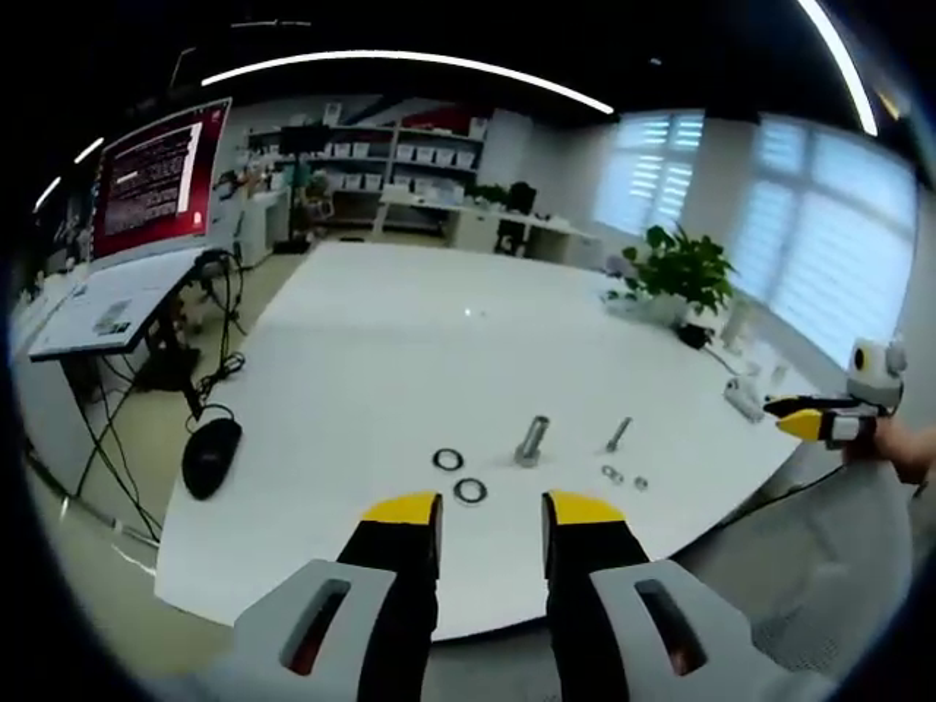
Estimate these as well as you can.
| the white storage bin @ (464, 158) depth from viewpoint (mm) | 4408 |
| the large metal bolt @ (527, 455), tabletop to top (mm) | 67 |
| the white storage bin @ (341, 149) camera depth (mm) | 3840 |
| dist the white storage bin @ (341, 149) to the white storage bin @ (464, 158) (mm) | 2090 |
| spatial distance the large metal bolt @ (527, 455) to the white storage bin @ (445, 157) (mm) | 5301 |
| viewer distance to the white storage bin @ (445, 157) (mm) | 4337 |
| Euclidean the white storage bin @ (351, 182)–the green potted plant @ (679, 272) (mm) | 5101 |
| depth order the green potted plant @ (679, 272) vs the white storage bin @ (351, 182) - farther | white storage bin |
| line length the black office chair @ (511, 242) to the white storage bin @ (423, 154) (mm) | 2260 |
